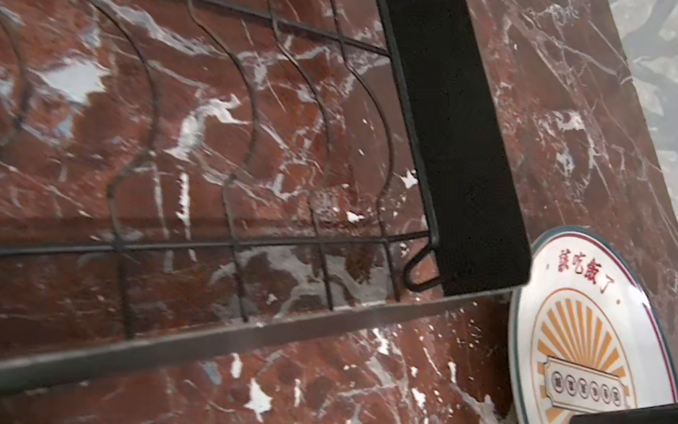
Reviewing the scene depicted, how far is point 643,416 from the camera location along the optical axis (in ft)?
0.72

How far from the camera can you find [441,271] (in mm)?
231

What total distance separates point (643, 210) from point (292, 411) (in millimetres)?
428

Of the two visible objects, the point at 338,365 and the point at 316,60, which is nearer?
the point at 338,365

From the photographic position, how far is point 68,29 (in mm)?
198

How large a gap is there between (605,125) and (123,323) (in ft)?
1.52

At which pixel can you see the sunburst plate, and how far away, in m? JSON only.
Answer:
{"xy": [581, 338], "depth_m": 0.318}

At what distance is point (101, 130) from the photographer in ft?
0.62

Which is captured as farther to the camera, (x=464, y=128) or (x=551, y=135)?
(x=551, y=135)

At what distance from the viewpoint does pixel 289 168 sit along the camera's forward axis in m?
0.23

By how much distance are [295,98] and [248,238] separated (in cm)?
7.6

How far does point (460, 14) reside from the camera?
0.23 m

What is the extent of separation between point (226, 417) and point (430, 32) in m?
0.18

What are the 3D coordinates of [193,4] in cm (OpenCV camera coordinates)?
(-6.0, -8.0, 23.3)

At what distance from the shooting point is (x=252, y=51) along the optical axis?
9.61 inches

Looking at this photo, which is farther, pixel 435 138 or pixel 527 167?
pixel 527 167

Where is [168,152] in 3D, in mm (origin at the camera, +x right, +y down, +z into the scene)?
(-64, -20, 202)

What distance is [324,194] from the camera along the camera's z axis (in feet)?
0.78
